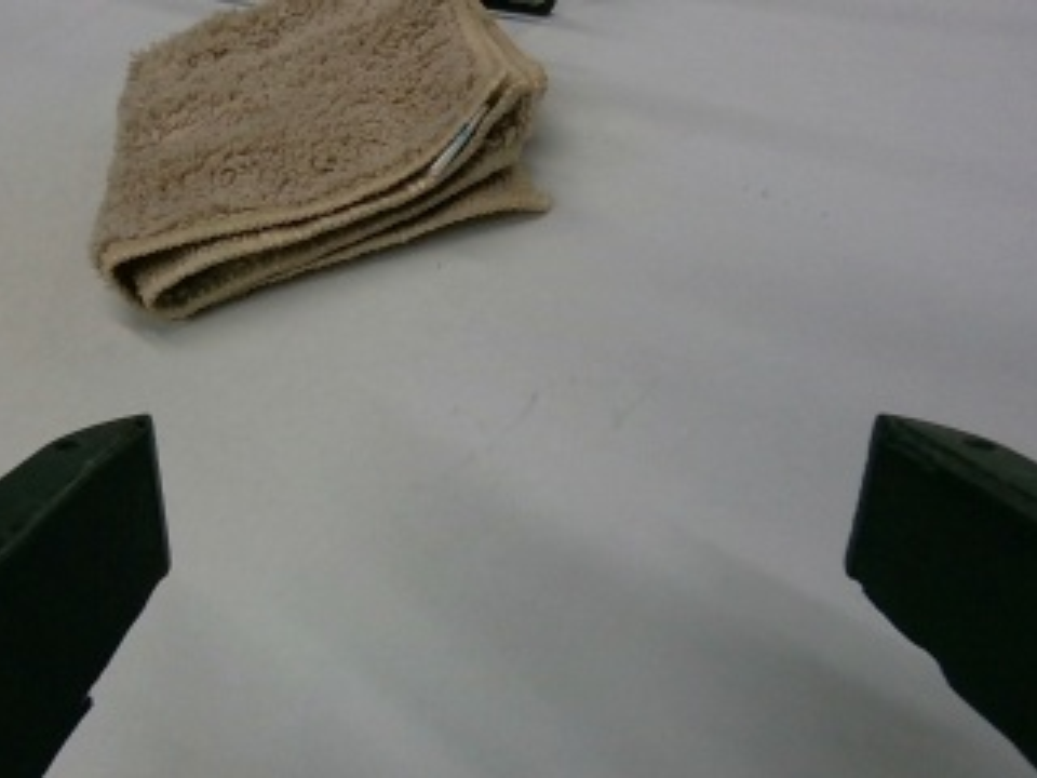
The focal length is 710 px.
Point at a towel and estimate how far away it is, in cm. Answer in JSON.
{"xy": [312, 137], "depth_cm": 20.0}
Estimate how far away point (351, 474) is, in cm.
15.4
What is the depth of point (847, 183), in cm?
17.0
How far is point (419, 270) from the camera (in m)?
0.186
